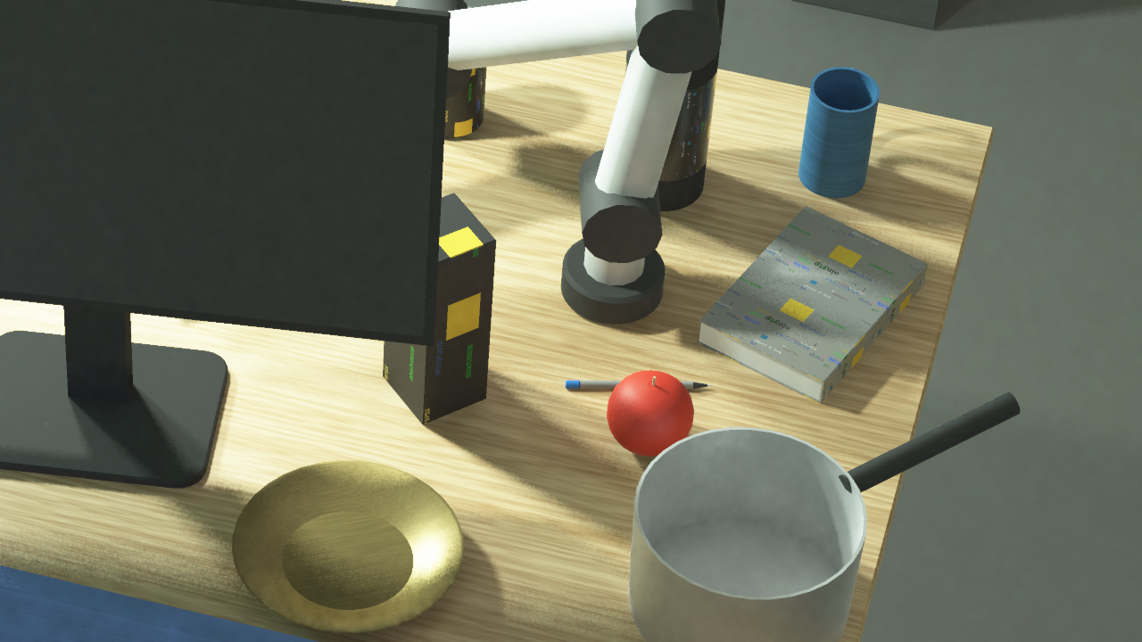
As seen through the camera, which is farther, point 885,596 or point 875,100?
point 885,596

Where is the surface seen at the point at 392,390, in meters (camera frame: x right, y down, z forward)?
(-0.165, 0.064, 3.302)

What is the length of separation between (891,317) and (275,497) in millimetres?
631

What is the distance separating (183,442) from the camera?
3.225 m

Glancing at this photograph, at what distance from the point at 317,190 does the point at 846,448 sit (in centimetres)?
57.5

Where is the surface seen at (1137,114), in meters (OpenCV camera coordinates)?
(0.796, -0.290, 5.042)

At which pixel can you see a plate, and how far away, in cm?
(348, 547), 315.6 cm

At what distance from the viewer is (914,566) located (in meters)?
4.404

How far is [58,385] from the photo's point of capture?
326.6 centimetres

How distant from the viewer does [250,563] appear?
3117 millimetres

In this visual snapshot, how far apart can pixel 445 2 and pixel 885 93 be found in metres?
1.750

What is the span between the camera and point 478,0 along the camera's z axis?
5132 millimetres

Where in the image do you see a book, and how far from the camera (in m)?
(812, 304), 3.377 m

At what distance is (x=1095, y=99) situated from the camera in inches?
199.21

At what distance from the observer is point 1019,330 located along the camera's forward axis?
471.4 cm

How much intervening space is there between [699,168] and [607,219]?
0.718 ft

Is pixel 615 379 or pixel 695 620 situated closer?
pixel 695 620

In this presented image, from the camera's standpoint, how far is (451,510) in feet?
10.390

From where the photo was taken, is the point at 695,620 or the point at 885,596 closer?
the point at 695,620
